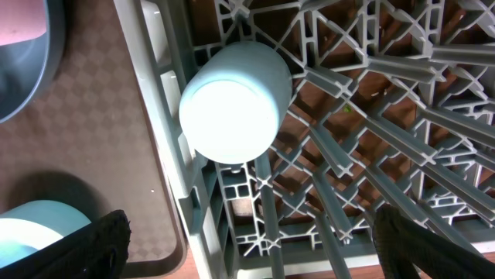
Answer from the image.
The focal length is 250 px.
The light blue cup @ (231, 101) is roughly 5.3 cm across.
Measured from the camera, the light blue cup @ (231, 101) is 13.2 cm away.
